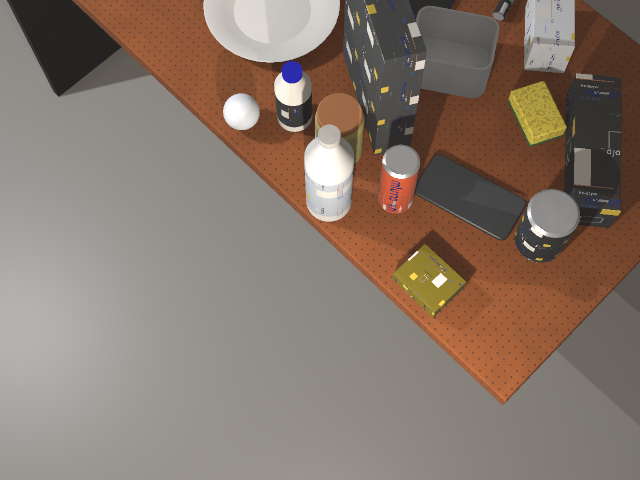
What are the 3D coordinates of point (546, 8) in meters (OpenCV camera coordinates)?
(0.354, -0.362, 1.540)

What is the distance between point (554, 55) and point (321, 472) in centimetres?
100.7

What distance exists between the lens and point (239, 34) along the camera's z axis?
161.0cm

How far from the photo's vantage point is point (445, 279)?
1.431 metres

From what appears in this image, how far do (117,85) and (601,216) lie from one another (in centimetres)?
136.5

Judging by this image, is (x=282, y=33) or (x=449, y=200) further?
(x=282, y=33)

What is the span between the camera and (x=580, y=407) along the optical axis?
83.29 inches

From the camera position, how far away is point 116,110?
93.91 inches

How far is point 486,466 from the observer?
6.796ft

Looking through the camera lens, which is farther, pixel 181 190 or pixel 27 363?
pixel 181 190

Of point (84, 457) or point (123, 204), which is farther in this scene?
point (123, 204)

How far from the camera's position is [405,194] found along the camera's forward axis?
143.3cm

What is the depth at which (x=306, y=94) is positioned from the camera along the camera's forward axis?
1464 millimetres

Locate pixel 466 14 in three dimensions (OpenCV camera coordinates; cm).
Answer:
(22.7, -35.0, 152.9)

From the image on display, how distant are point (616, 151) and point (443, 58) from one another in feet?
1.045

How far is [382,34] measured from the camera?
1.292 m

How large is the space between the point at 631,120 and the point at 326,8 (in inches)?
20.52
